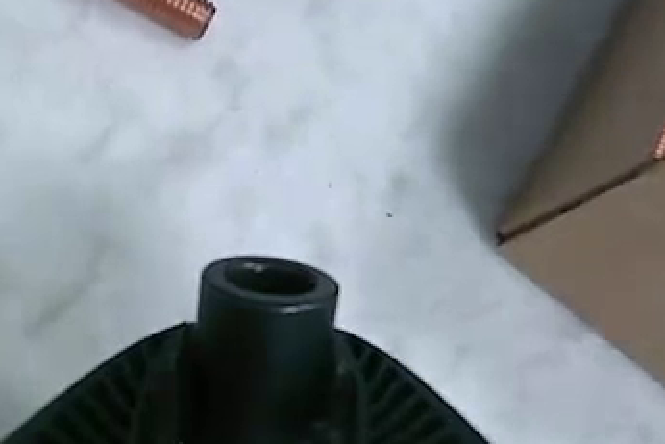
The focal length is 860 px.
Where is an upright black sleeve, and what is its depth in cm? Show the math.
Location: (258, 314)
Opposite edges: (180, 391), (329, 409)
Apparent span = sqrt((329 - 180)**2 + (409 - 391)**2) = 150 px
Real span ~ 2.1 cm
Depth = focal length * real span / apparent span = 860 * 2.1 / 150 = 12.0 cm
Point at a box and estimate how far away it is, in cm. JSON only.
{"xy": [652, 256], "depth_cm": 15.7}
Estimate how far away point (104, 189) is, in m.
0.162
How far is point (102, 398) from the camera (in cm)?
10.9
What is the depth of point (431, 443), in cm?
10.2
